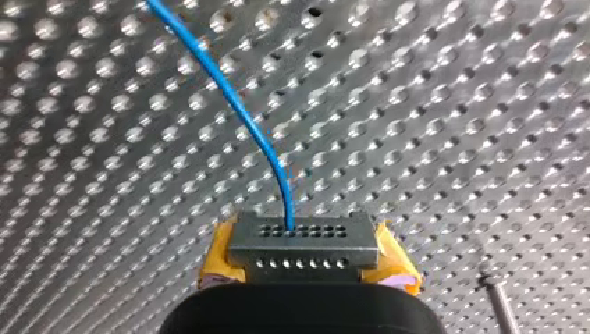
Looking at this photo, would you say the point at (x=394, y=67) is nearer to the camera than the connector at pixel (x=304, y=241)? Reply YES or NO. NO
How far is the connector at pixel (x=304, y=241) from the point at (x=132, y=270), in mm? roughly 244 millimetres
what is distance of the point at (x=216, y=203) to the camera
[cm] roughly 27 centimetres
